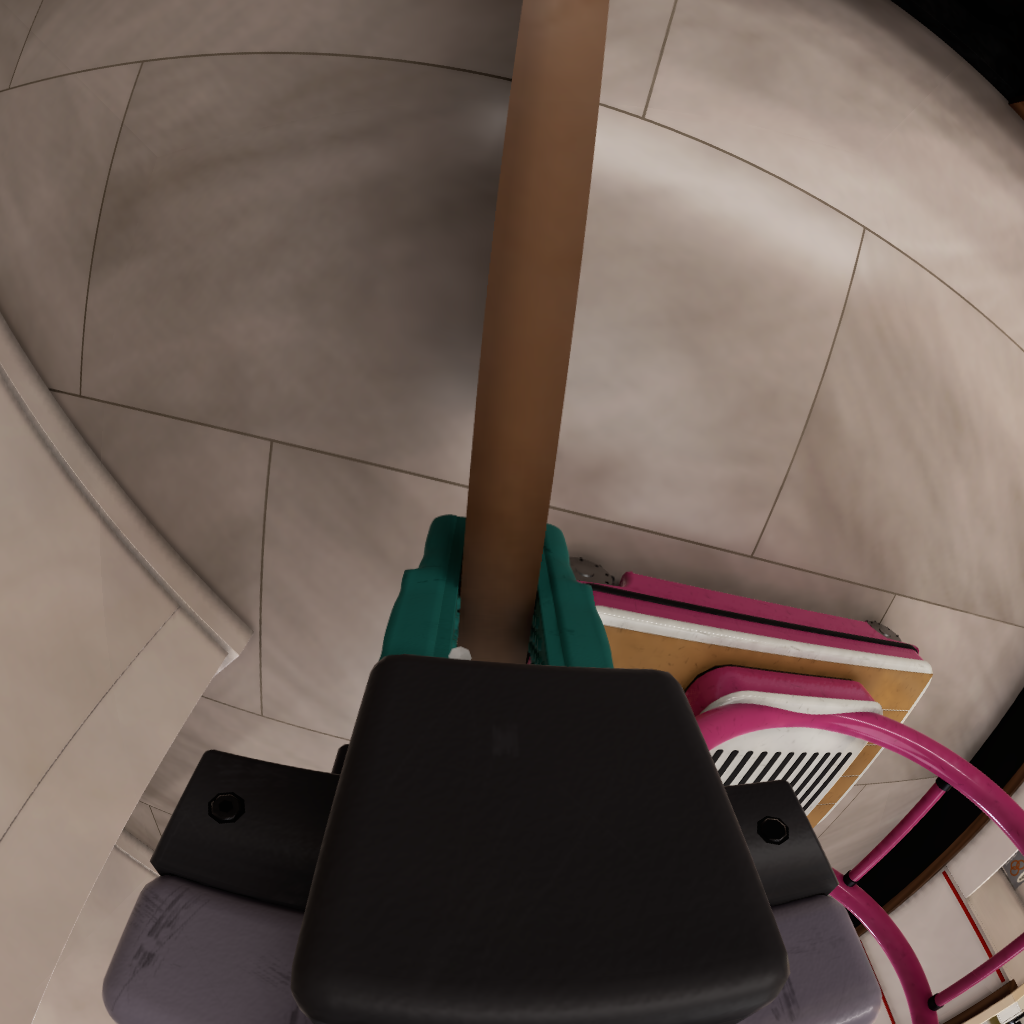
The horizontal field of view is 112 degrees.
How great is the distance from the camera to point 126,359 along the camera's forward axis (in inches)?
26.68

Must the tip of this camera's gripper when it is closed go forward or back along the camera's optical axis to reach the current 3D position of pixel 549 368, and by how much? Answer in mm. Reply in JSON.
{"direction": "back", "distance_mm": 64}

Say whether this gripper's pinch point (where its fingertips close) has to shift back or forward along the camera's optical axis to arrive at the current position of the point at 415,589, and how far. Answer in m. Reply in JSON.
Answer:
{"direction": "back", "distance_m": 0.048}

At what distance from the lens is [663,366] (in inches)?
28.28

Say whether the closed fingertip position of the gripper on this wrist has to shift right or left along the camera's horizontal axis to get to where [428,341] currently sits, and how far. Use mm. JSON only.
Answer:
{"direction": "left", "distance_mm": 111}

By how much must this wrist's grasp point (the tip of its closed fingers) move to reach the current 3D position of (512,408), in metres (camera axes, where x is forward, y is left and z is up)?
(-0.061, -0.005, 0.031)

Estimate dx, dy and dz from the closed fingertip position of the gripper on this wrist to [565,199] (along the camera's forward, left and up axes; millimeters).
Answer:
(-78, -16, 72)

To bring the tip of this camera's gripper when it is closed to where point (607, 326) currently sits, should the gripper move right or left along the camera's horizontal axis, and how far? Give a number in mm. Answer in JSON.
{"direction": "right", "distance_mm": 139}

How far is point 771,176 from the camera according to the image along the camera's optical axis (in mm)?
604

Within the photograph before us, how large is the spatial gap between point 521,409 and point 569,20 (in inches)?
3.44

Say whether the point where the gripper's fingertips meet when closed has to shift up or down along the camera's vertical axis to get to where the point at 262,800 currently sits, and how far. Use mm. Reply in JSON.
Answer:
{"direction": "down", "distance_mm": 24}

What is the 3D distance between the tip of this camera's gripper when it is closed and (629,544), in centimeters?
68.6

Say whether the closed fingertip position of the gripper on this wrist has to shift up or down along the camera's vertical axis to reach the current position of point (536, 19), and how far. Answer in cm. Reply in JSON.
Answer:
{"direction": "up", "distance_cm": 11.1}

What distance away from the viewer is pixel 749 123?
1.878 ft

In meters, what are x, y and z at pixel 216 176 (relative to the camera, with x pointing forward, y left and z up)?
(0.582, 0.439, 0.499)

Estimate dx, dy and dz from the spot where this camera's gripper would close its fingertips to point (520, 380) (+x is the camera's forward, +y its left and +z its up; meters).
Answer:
(-0.063, -0.007, 0.037)

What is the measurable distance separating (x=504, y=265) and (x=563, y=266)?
0.012 metres

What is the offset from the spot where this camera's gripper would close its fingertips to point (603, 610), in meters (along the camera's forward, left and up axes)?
(0.486, -0.122, -0.116)

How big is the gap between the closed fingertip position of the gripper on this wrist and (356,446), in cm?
63.5
